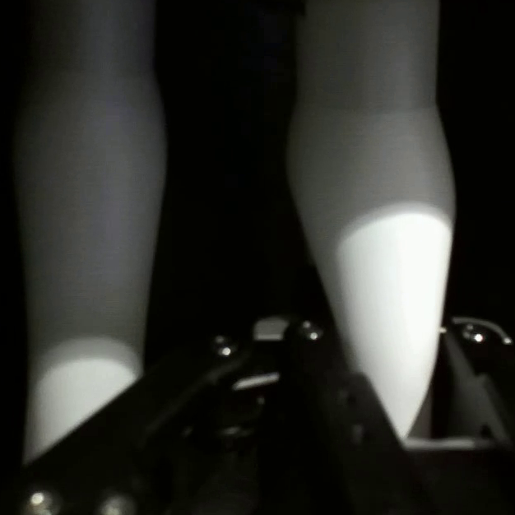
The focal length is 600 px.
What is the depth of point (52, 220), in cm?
14.0
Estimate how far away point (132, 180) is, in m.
0.145
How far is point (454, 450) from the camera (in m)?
0.096
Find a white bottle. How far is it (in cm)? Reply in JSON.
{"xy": [369, 169], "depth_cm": 13.2}
